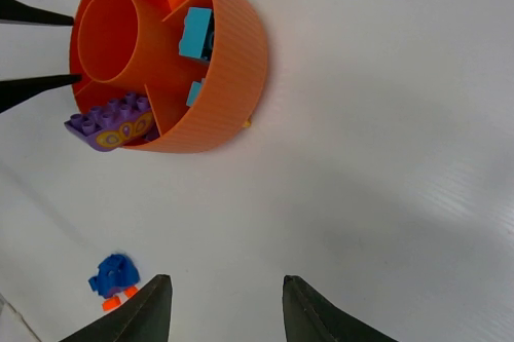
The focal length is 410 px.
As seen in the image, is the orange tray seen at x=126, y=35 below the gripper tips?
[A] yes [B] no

B

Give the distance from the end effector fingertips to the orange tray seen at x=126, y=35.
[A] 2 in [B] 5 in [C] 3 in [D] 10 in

D

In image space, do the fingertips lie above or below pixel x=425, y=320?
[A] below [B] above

B

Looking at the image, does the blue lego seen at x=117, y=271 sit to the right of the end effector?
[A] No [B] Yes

A

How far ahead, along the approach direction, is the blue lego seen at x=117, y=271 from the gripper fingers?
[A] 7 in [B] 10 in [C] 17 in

A

